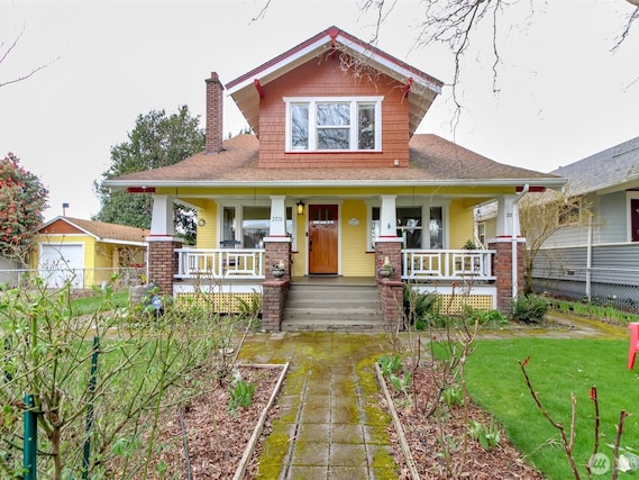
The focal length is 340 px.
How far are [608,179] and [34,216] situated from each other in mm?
24806

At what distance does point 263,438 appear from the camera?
127 inches

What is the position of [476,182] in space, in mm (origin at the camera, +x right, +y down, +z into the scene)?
(3659, -1333, 7873)

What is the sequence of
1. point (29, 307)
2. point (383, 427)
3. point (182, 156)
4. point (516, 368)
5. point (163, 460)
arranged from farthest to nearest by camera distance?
1. point (182, 156)
2. point (516, 368)
3. point (383, 427)
4. point (163, 460)
5. point (29, 307)

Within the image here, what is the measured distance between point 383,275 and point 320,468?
18.3ft

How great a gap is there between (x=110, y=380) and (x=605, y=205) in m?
15.0

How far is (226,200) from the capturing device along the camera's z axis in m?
11.0

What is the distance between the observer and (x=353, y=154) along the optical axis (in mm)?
9315

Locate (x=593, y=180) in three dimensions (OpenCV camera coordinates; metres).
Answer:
(9.81, -2.13, 11.96)

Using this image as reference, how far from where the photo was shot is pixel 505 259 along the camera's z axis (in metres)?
8.15

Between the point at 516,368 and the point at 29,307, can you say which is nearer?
the point at 29,307

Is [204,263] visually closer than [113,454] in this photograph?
No

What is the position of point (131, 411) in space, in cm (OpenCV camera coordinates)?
(-119, 109, 223)

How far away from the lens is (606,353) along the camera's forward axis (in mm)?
5631

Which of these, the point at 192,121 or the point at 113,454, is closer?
the point at 113,454

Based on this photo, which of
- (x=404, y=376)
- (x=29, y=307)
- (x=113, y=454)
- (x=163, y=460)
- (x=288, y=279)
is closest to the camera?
(x=29, y=307)

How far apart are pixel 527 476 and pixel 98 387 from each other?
3097 mm

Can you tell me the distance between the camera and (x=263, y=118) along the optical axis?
9432 millimetres

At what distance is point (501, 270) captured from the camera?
26.8 feet

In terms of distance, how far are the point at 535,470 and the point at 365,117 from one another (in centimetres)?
865

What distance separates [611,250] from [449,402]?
11.0 metres

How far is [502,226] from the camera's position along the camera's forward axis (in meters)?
8.31

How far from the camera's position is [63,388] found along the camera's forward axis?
1.85 metres
